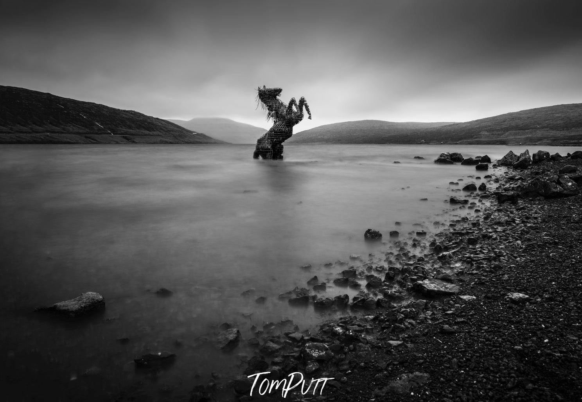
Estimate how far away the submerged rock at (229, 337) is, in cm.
328.9
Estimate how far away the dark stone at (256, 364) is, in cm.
289.8
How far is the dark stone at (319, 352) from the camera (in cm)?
298.6
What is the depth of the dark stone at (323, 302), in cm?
398.6
